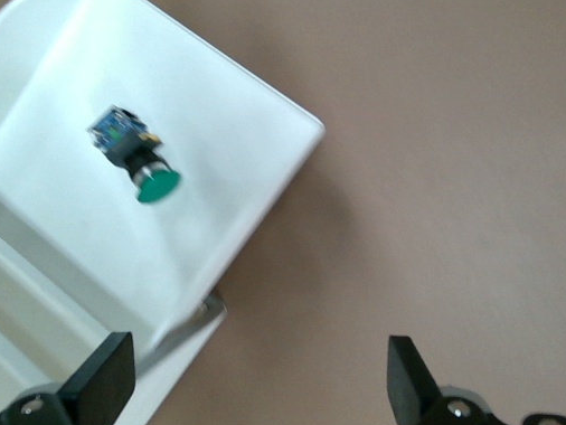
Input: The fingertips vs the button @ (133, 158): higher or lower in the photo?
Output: lower
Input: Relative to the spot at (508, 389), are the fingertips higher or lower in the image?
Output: higher
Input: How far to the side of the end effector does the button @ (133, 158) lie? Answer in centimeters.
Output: left: 11.4 cm
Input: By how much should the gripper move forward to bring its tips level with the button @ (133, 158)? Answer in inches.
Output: ~7.4 in
